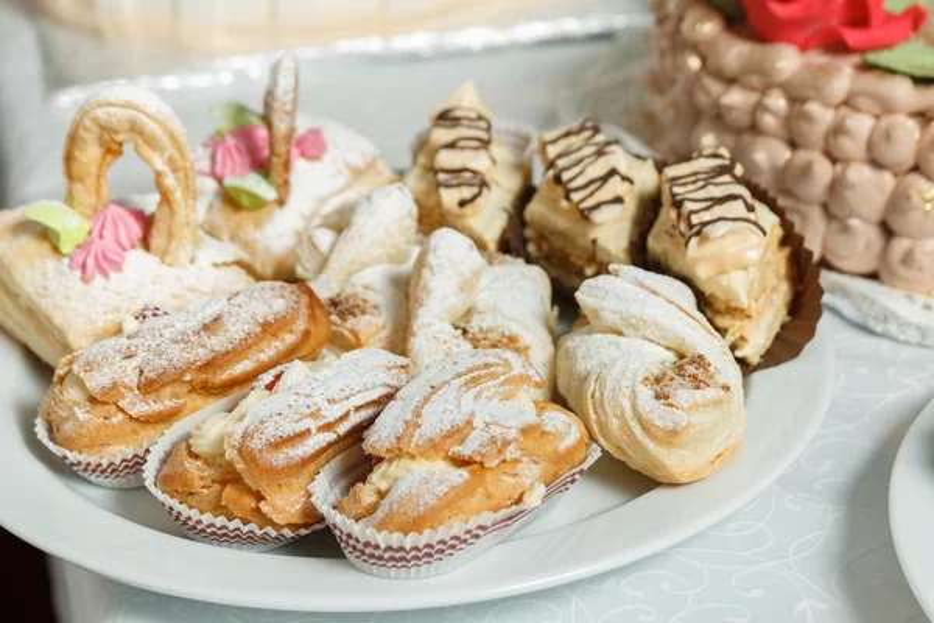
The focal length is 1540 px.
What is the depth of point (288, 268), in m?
0.651
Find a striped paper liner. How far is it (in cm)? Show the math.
Position in the image: (427, 542)
Endpoints: (327, 524), (595, 461)
Size in pixels = sqrt((595 - 327)**2 + (524 - 461)**2) = 275 px
Physical size ~ 8.8 cm
Depth = focal length * physical size / size in pixels = 1540 * 8.8 / 275 = 49.3 cm
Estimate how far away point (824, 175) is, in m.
0.640
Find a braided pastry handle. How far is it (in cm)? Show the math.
Position in the image: (151, 147)
Endpoints: (91, 95), (193, 254)
Size in pixels = sqrt((193 - 91)**2 + (254 - 95)**2) = 189 px
Physical size ~ 7.4 cm
Depth = focal length * physical size / size in pixels = 1540 * 7.4 / 189 = 60.3 cm
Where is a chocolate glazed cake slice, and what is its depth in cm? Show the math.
Position in the image: (726, 249)
Endpoints: (685, 161), (768, 348)
Size in pixels = sqrt((768 - 685)**2 + (348 - 161)**2) = 205 px
Physical size ~ 7.9 cm
Depth = focal length * physical size / size in pixels = 1540 * 7.9 / 205 = 59.3 cm
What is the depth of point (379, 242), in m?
0.619
